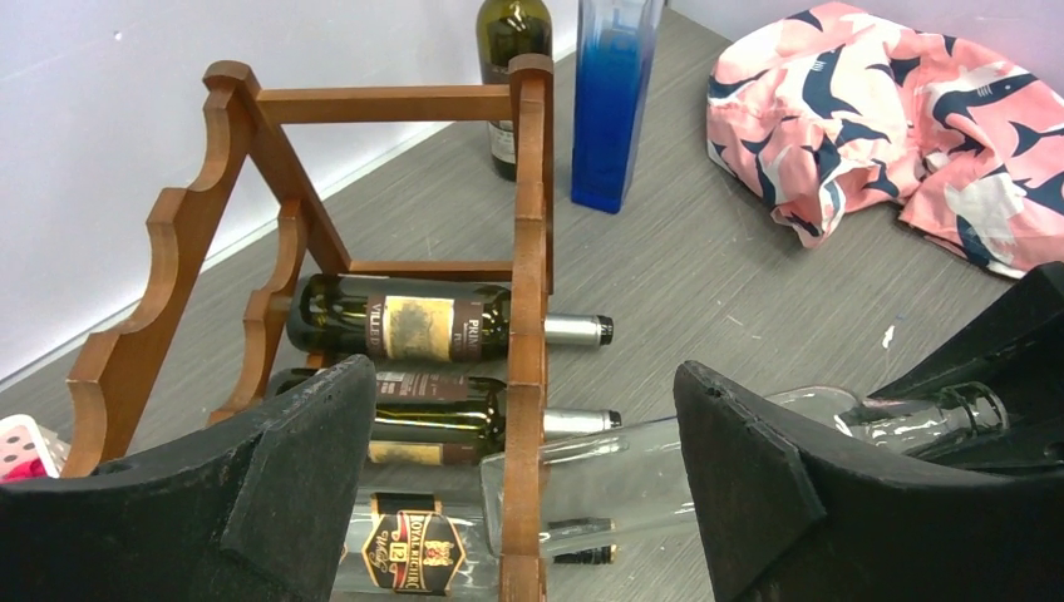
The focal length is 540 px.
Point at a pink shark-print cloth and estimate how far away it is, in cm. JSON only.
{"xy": [870, 112], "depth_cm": 54.6}
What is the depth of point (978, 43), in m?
0.597
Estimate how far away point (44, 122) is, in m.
0.448
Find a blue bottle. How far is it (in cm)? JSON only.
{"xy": [633, 34], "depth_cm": 44.6}
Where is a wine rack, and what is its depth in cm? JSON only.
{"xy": [249, 112], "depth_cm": 37.2}
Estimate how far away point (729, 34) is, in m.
0.810
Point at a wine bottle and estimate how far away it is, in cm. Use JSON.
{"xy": [518, 24], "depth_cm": 49.2}
